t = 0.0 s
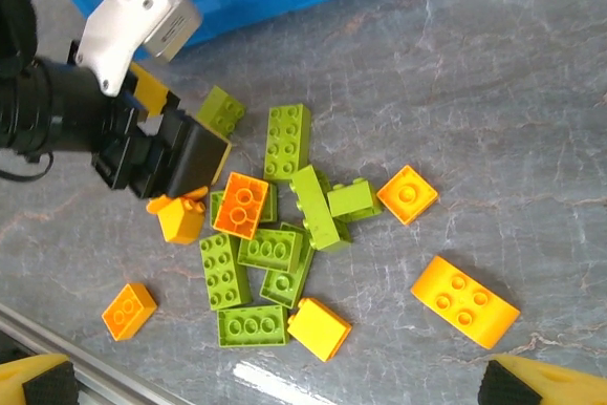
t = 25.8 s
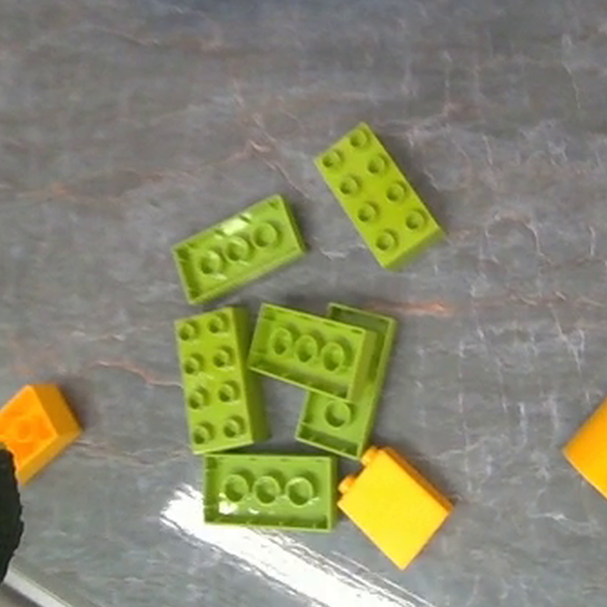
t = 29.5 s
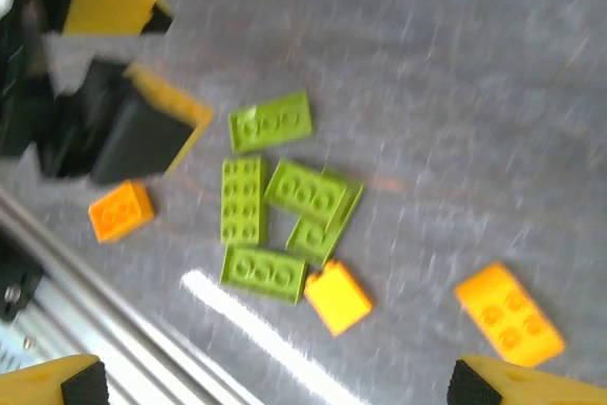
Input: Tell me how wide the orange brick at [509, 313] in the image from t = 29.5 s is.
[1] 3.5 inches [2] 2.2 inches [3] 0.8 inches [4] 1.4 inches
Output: 4
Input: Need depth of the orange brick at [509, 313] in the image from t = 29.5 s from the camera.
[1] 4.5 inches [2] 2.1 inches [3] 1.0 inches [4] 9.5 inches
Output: 4
